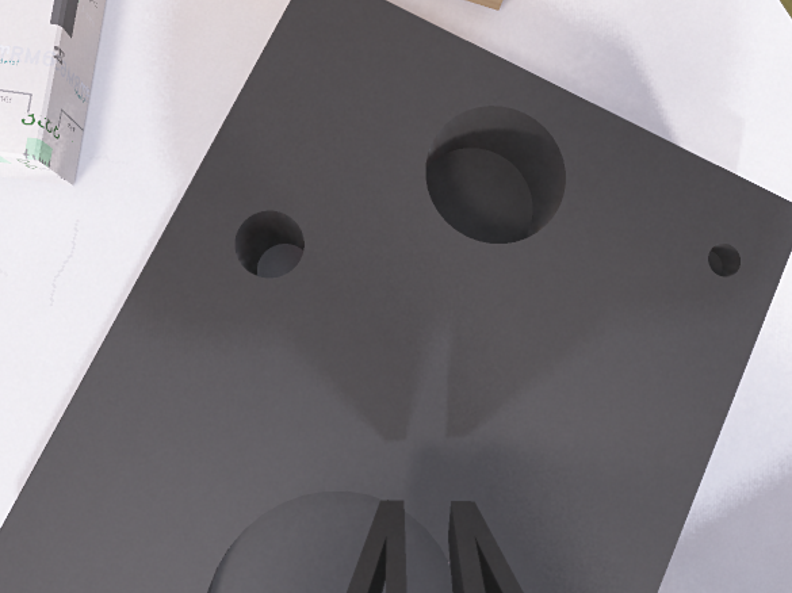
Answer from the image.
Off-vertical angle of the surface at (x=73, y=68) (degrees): 0
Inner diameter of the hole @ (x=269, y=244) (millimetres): 15
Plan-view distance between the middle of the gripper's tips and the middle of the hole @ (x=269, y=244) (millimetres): 65
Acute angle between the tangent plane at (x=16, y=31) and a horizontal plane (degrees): 0
